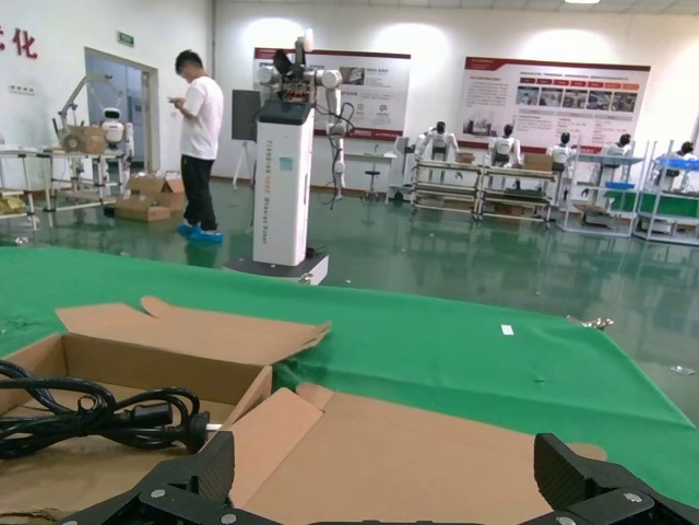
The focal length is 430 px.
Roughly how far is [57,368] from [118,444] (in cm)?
15.0

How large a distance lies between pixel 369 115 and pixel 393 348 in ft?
20.06

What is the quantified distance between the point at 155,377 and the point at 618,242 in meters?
5.78

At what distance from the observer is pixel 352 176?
6471 millimetres

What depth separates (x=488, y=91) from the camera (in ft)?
19.53

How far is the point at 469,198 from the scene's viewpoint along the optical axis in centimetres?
596.1

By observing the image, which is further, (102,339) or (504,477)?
(102,339)

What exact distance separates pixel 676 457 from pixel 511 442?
0.542 feet

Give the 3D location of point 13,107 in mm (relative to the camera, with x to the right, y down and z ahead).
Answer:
(-3541, -1647, 4430)

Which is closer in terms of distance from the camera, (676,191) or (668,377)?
(668,377)

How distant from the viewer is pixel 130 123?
552.6cm

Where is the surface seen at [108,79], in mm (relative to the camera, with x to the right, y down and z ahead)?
(-3056, -2333, 5319)

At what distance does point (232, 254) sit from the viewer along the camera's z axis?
374.8cm

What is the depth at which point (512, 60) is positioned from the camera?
580.3 cm

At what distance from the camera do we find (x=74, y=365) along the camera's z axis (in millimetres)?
485

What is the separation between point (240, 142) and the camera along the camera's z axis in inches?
257.87

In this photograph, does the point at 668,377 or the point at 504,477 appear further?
the point at 668,377
